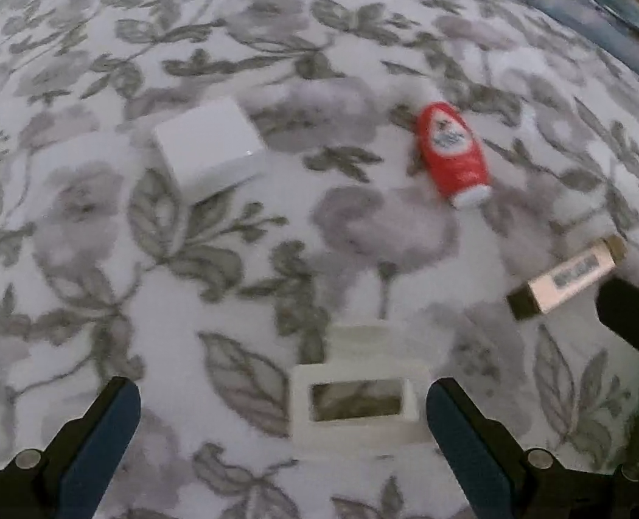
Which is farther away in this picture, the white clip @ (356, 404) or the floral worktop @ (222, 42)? The floral worktop.
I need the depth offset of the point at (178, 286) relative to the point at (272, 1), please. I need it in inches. Around -3.0 inches.
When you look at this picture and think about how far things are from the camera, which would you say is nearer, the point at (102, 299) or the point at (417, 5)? The point at (102, 299).
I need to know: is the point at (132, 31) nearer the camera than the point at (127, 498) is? No.
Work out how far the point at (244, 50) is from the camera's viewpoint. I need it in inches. Around 8.3 inches.
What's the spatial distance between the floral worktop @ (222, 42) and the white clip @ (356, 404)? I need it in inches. Around 9.1 inches.
